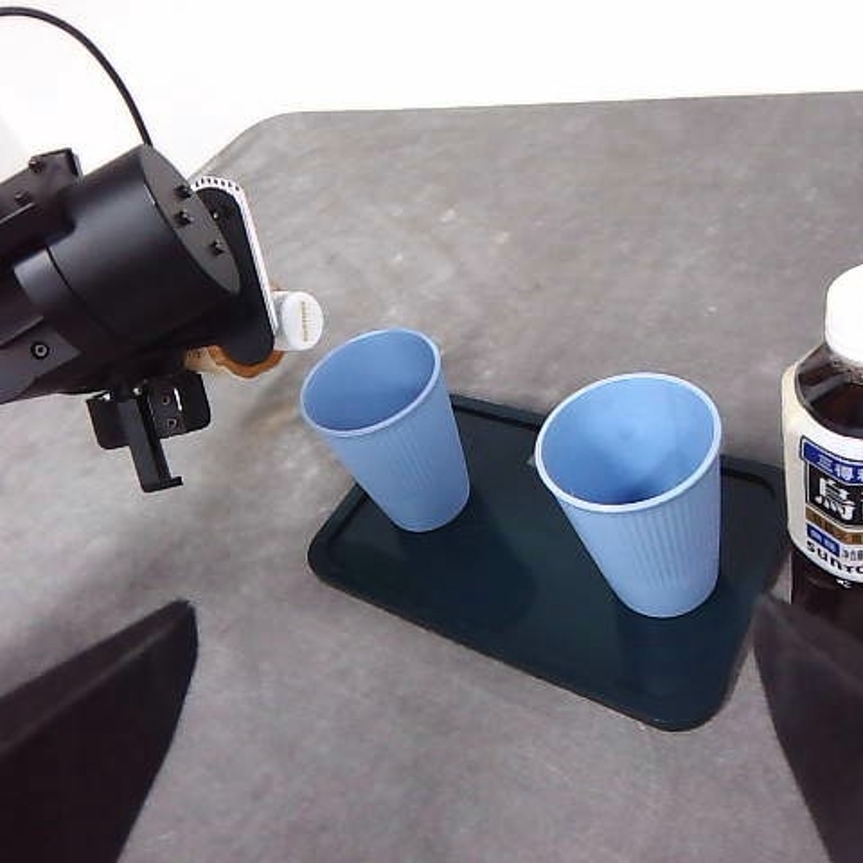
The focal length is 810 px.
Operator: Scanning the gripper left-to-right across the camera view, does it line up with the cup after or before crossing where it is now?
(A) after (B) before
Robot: (A) after
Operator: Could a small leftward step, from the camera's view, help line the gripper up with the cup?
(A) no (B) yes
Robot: (A) no
